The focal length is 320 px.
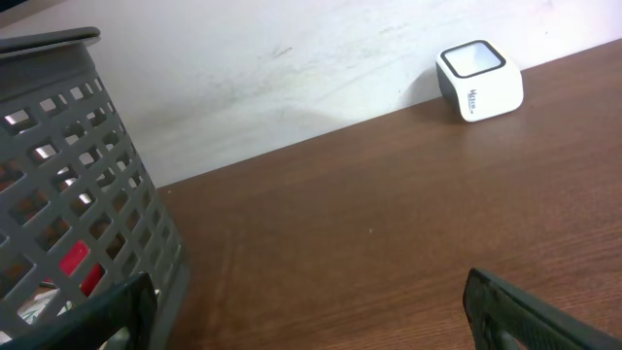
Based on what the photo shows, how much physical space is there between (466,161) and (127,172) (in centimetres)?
39.1

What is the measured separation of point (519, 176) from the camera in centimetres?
35.1

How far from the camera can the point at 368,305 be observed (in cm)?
27.8

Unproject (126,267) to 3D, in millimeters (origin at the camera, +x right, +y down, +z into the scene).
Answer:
(-164, 82, 278)

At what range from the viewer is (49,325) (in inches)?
2.56

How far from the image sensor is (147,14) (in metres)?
0.524

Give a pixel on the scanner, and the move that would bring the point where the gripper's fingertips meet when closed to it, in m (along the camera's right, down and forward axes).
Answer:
[478, 80], offset (0.241, -0.171, 0.356)

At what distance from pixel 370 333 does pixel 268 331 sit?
0.312 ft

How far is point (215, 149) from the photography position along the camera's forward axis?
649mm

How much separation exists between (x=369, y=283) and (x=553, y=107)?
37.6cm

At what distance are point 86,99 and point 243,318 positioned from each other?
0.246 meters

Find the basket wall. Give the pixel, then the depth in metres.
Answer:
(87,194), 0.263 metres

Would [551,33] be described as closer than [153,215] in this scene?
No

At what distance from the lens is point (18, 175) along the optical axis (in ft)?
0.693

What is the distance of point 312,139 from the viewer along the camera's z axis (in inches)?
24.61

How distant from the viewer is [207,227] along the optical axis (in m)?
0.478

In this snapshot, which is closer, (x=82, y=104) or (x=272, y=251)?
(x=82, y=104)

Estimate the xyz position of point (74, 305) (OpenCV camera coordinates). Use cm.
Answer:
(-16.6, 9.1, 21.8)

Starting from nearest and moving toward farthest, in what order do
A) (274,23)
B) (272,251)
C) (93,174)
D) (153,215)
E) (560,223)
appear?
1. (93,174)
2. (560,223)
3. (153,215)
4. (272,251)
5. (274,23)
